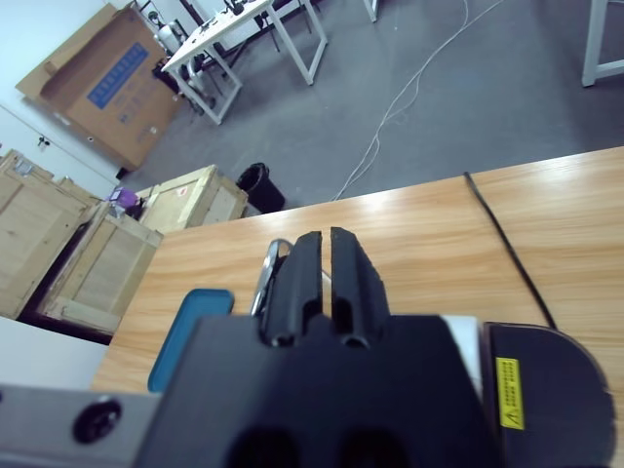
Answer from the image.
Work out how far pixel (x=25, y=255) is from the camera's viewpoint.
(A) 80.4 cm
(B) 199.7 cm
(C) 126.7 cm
(A)
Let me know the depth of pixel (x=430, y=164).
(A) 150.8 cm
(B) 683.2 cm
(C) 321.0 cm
(A)
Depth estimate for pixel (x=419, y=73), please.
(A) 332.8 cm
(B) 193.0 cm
(B)
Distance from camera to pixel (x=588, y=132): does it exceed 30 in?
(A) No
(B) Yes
(B)
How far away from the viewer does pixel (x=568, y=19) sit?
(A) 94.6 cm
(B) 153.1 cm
(B)
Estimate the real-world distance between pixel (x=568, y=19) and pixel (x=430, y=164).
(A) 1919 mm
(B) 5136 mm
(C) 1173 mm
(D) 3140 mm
(C)
